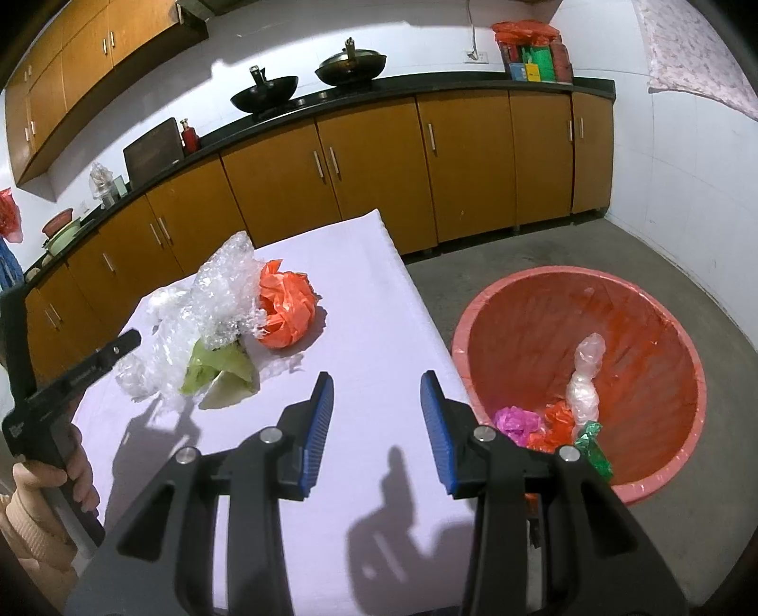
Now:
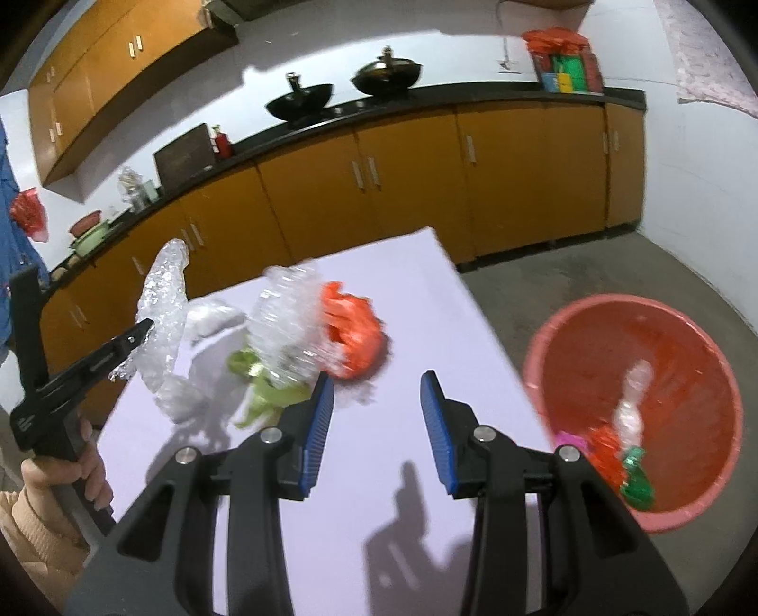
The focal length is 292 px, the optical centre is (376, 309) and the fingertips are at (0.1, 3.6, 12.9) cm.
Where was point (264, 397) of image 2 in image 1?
[198, 359]
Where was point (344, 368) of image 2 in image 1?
[273, 336]
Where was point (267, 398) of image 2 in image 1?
[201, 360]
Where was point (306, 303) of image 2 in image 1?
[241, 276]
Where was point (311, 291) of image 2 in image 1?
[245, 264]
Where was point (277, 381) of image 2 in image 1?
[210, 344]
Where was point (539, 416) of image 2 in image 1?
[464, 381]
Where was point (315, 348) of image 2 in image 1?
[244, 315]
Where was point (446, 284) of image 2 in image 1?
[385, 261]
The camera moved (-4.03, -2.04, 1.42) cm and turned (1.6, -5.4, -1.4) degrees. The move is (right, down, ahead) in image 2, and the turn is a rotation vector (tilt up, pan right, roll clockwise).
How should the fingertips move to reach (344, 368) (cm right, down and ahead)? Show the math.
Match in image 1: (273, 336)
Lens distortion: too large to triangulate
Depth ≈ 25.7 cm
Right of the camera ≈ -2.9 cm
Down from the camera ≈ 5.4 cm
Offset = (right, down, depth) - fingertips = (-2.9, 5.4, 25.7) - (0.1, 3.6, 12.9) = (-3.0, 1.8, 12.8) cm
Between the fingers? no
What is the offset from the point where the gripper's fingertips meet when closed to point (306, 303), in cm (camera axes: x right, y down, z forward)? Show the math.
Match in image 1: (241, 276)
Lens distortion: too large to triangulate
Depth ≈ 24.6 cm
Right of the camera ≈ -6.1 cm
Down from the camera ≈ -0.5 cm
Offset = (right, down, depth) - fingertips = (-6.1, -0.5, 24.6) - (0.1, 3.6, 12.9) = (-6.2, -4.1, 11.7) cm
Between the fingers? no
